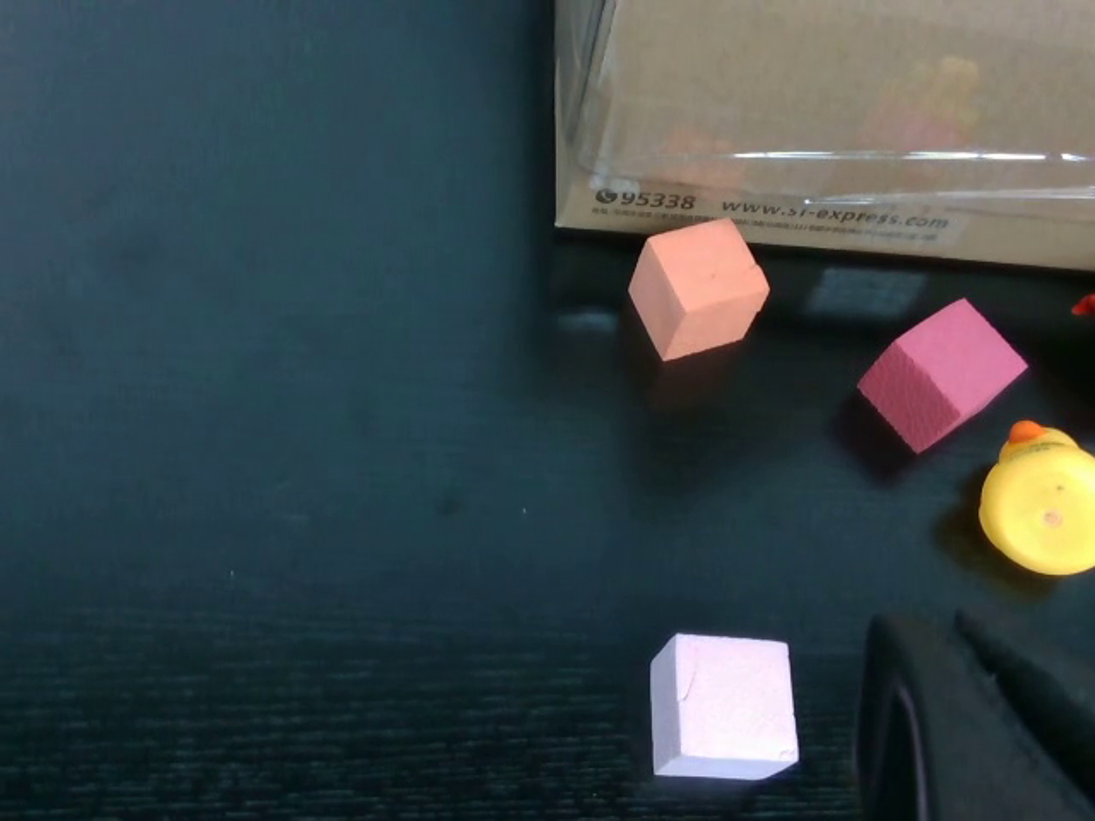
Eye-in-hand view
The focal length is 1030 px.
Q1. Compute the depth of the orange block at pixel (697, 291) in camera coordinates.
A1. The camera is 37.6 cm from the orange block at pixel (697, 291).

Q2. The orange block at pixel (697, 291): how wide?
A2. Just about 4.9 cm.

